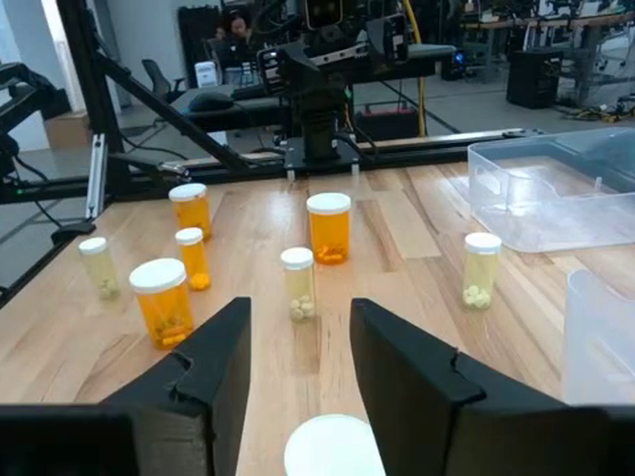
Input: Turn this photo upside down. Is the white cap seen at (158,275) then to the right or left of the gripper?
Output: right
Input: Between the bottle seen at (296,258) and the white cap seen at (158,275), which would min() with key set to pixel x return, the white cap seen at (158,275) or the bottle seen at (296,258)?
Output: the white cap
